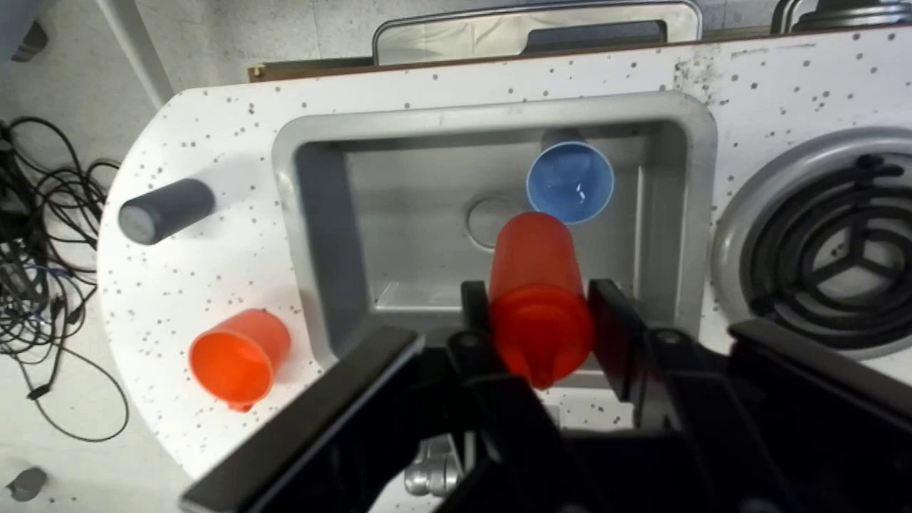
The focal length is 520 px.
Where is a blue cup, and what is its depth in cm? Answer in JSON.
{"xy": [569, 181], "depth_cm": 31.5}
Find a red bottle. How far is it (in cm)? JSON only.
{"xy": [534, 249], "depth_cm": 17.9}
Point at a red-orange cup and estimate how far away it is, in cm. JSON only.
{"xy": [239, 360], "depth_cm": 35.4}
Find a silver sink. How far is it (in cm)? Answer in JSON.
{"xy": [427, 120], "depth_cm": 29.2}
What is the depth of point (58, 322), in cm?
114.8
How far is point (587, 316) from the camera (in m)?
0.156
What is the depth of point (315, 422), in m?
0.096
